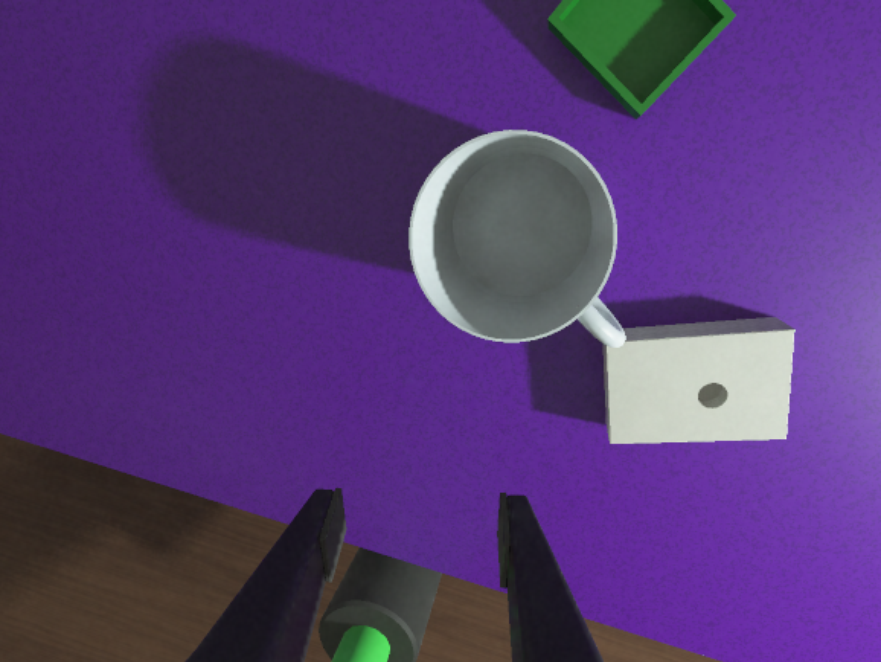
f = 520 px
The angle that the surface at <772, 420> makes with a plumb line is 90°.
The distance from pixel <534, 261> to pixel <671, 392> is 116 millimeters.
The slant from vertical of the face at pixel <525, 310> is 4°.
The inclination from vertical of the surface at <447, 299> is 2°.
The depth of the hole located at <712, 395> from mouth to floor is 12 millimeters.
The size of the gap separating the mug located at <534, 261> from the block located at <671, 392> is 10 millimeters.
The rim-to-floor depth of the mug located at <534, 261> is 82 millimeters.
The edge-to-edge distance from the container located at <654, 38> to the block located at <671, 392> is 122 millimeters.
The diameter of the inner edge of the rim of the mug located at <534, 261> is 95 millimeters.
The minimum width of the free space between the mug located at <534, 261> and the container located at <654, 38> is 40 millimeters.
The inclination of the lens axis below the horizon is 70°.
